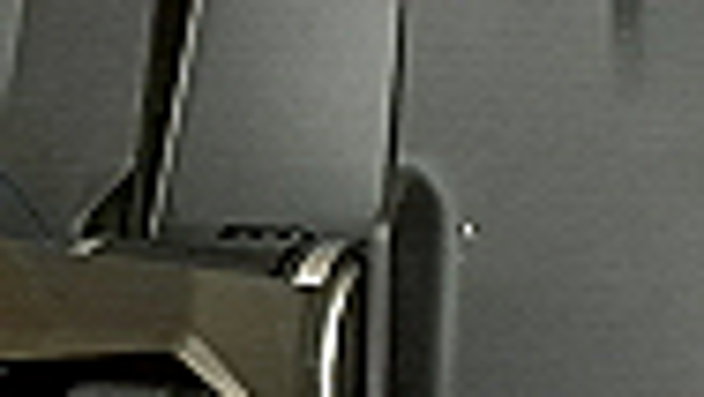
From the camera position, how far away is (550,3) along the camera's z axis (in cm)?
40.8

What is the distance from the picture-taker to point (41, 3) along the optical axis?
0.539 m

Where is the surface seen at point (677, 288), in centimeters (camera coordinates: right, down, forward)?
(18.1, 5.0, 36.9)

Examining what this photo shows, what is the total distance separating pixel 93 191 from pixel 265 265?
0.628 ft

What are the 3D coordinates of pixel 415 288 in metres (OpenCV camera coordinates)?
(0.038, 0.054, 0.404)

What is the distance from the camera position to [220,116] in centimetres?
49.9

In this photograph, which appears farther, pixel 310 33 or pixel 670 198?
pixel 310 33

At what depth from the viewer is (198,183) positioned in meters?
0.494

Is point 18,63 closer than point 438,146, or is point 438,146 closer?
point 438,146

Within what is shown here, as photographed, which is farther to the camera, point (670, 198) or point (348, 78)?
point (348, 78)

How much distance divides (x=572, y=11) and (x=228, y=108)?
245mm

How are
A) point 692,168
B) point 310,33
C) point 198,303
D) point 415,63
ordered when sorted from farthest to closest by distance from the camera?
point 310,33 → point 415,63 → point 692,168 → point 198,303

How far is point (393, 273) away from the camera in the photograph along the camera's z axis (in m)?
0.408

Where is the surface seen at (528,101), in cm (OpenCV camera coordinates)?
(10.5, -5.8, 40.4)

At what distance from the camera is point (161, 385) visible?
27.0 centimetres

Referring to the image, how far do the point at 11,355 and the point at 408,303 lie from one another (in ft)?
0.810

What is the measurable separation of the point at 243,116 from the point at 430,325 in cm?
20.6

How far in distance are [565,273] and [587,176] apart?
0.191 ft

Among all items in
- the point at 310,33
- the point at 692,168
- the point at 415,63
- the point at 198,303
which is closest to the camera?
the point at 198,303

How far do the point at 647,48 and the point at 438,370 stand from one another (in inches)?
8.73

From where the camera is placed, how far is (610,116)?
389 millimetres

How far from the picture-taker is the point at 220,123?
0.498 m

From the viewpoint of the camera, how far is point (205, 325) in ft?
0.886
